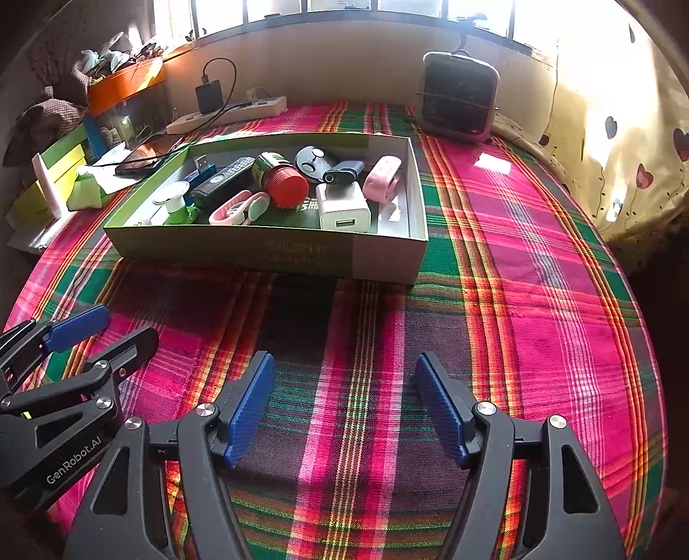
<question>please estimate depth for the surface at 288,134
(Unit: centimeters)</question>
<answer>22.1 centimeters.</answer>
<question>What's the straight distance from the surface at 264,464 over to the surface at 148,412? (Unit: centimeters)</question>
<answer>7.2 centimeters.</answer>
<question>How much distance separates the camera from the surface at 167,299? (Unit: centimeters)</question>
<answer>14.8 centimeters.</answer>
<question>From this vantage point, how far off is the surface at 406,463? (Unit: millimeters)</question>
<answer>94 millimeters.</answer>
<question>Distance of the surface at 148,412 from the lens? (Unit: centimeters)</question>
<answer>10.3 centimeters.</answer>
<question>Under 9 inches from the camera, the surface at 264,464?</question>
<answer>Yes.</answer>
